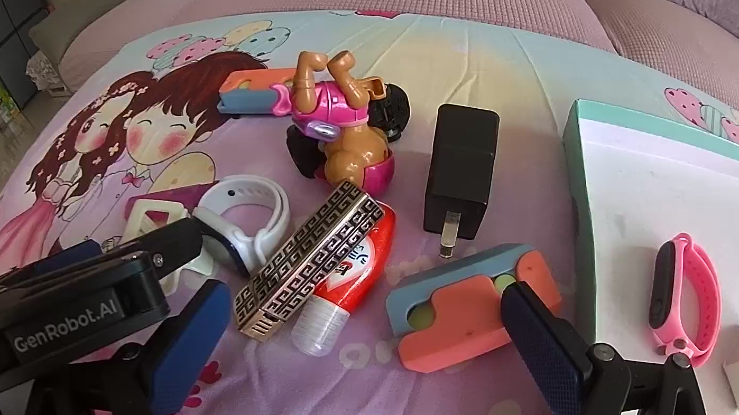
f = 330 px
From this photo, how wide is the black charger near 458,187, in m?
Somewhere near 0.026 m.

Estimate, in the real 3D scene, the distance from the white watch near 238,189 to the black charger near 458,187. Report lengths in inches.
4.7 in

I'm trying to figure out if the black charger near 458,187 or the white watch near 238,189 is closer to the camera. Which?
The black charger.

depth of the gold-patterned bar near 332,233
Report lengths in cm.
Roughly 12.4 cm.

